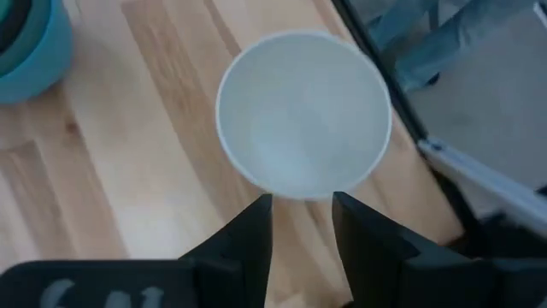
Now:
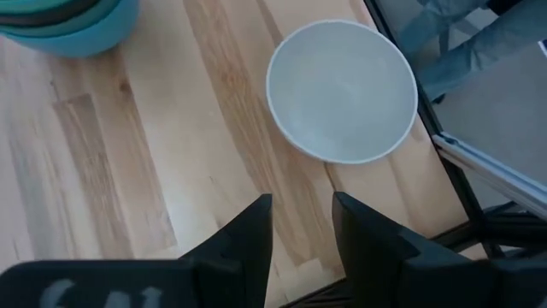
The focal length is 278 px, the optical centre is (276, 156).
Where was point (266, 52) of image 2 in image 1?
[224, 70]
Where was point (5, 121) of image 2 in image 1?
out of view
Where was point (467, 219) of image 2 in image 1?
[462, 231]
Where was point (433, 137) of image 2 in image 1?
[419, 143]
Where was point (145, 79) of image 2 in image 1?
[94, 116]
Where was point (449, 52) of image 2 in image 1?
[439, 29]
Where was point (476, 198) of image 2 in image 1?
[472, 207]
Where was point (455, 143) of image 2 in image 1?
[444, 149]
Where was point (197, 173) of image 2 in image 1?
[160, 214]
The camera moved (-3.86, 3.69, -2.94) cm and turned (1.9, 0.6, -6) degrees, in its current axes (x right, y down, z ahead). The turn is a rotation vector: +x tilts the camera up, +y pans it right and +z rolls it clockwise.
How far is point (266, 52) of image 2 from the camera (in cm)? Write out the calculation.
Same point in image 1: (224, 70)
Lens distortion: small
With the camera's turn undone = (224, 70) rotated by (-1.9, -0.6, 6) degrees = (230, 75)
Shift in x = 230 − 266 = -36 px
Pixels from centre = 230 − 276 = -46 px
Depth = (focal length × move right − pixels from centre × move ahead) ÷ shift = (278 × (-3.86) − (-46) × (-2.94)) ÷ (-36) = (-1073.08 − 135.24) ÷ (-36) = -1208.32 ÷ (-36) = 33.6 cm
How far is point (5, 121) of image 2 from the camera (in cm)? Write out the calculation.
Same point in image 1: out of view, so can't triangulate
Depth ≈ 29.1 cm
